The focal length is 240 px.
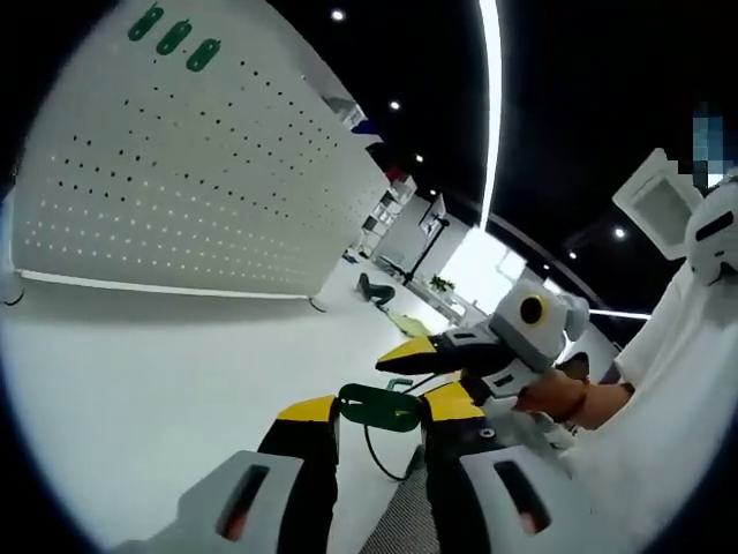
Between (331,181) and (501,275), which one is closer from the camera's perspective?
(331,181)

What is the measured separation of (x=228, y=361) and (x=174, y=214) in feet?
0.689

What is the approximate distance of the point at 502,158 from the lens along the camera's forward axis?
9.623 ft

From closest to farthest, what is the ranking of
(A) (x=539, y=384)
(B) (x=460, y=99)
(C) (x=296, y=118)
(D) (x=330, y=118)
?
(A) (x=539, y=384) → (C) (x=296, y=118) → (D) (x=330, y=118) → (B) (x=460, y=99)

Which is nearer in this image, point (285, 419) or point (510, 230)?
point (285, 419)

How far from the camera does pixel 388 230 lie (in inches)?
211.19

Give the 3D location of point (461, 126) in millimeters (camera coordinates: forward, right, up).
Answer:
(2778, 1222, 2202)

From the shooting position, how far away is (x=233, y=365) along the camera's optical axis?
27.0cm

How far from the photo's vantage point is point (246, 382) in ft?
0.855

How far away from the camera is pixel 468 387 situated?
15.3 cm

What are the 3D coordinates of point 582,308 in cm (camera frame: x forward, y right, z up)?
(15.9, 18.7, -2.4)

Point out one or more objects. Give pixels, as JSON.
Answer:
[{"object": "cable", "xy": [370, 448]}, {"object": "white desk", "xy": [138, 358]}]

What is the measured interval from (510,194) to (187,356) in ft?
15.351

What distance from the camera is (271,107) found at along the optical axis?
24.5 centimetres

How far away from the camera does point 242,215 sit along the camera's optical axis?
0.327 m

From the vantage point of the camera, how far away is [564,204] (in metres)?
2.769

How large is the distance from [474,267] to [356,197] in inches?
225.44

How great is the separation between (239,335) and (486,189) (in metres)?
3.928
